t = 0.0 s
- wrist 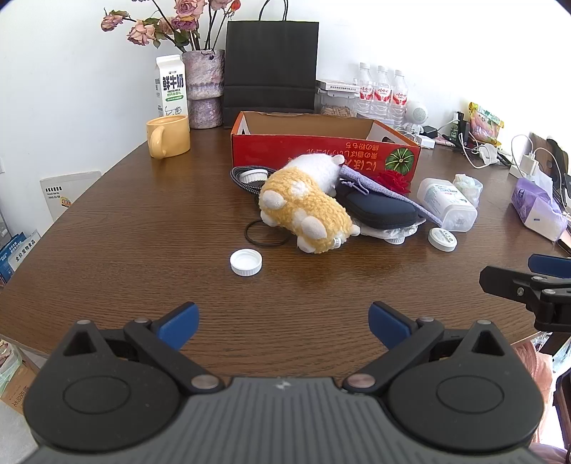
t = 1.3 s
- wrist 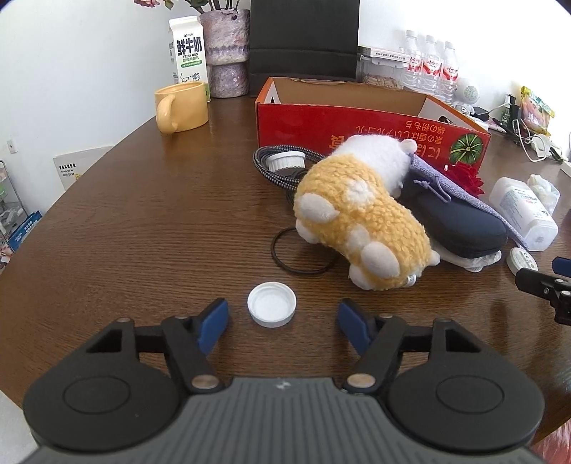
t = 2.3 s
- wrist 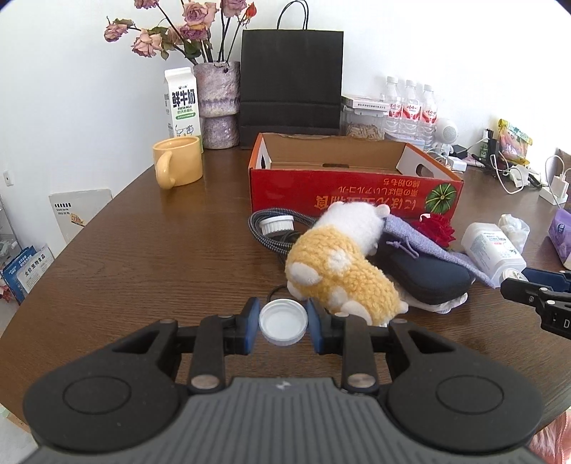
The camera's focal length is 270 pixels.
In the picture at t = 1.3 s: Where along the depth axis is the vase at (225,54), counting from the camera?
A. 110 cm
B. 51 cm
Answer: B
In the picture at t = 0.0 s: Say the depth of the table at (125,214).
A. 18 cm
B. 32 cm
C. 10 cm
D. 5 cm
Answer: B
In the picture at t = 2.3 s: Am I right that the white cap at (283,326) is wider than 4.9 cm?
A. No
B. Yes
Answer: A
